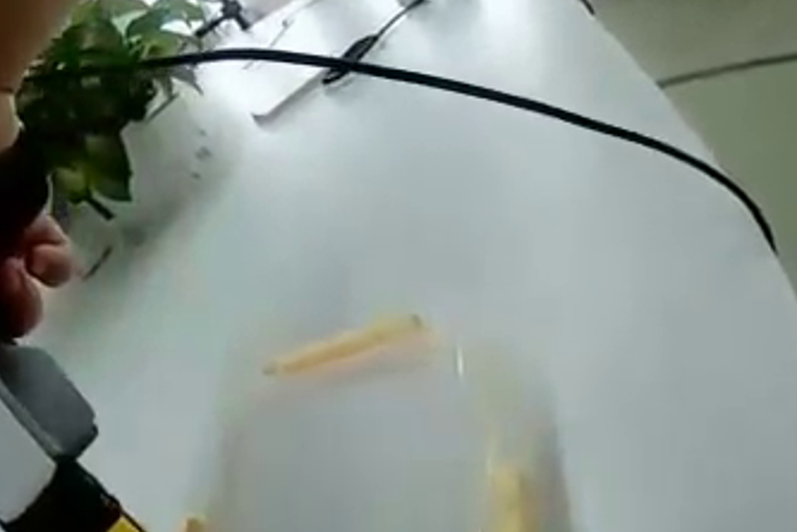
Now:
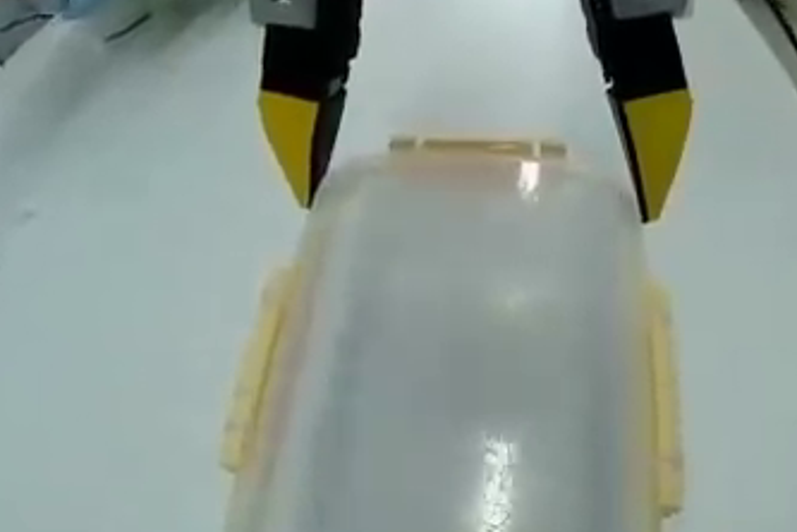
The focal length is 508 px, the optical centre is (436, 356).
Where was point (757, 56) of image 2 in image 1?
[622, 85]
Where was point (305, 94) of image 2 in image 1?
moved
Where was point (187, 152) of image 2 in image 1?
[130, 405]
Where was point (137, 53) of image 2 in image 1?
[101, 297]
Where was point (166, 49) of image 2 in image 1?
[118, 290]
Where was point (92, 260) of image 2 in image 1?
hidden
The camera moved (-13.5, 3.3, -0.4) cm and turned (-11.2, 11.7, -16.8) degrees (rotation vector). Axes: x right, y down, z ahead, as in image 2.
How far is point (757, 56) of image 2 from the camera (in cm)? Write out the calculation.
In image 1: (622, 85)
Lens distortion: too large to triangulate
Depth ≈ 30.2 cm
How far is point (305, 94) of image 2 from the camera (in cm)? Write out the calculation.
In image 1: it moved, so can't triangulate
Depth ≈ 13.1 cm
